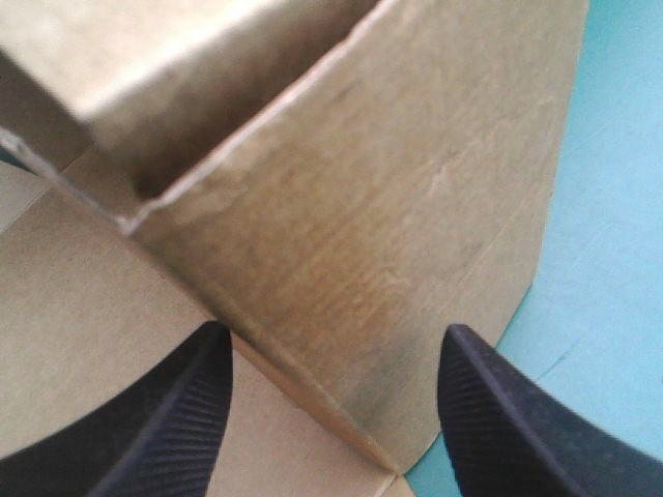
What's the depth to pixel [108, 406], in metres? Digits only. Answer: 0.082
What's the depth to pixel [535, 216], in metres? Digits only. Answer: 0.165
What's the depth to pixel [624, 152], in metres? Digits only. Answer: 0.254
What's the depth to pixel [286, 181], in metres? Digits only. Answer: 0.072
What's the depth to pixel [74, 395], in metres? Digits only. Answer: 0.257
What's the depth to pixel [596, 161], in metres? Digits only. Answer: 0.255
